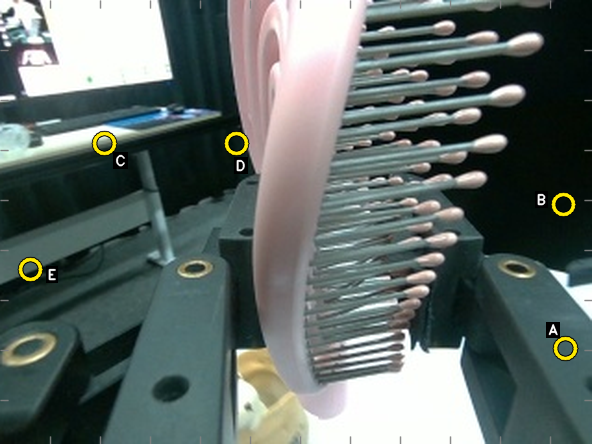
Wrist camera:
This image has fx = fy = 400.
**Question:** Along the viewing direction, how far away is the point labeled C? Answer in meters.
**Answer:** about 1.12 meters

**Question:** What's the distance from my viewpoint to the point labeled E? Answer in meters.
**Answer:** about 1.56 meters

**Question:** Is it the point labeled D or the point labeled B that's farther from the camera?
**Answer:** the point labeled D

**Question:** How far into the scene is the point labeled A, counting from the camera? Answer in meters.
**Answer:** about 0.06 meters

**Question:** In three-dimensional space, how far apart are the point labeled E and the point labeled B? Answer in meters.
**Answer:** about 1.73 meters

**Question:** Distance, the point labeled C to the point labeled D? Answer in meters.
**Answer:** about 1.47 meters

